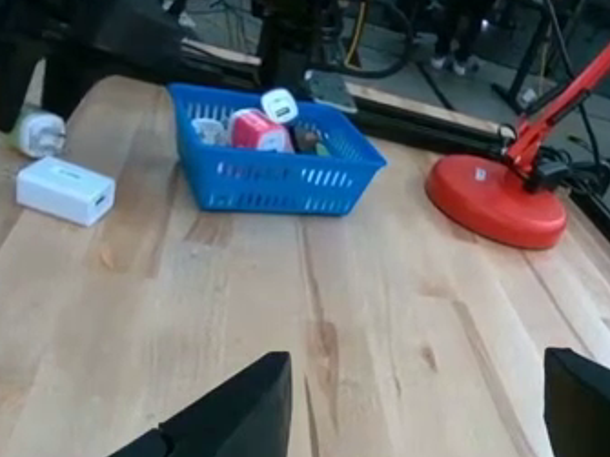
How wide is the charger where the fingers would close on it?
Answer: Around 3.6 centimeters across.
The charger is how far from the camera?
Answer: Looks like 36.8 centimeters.
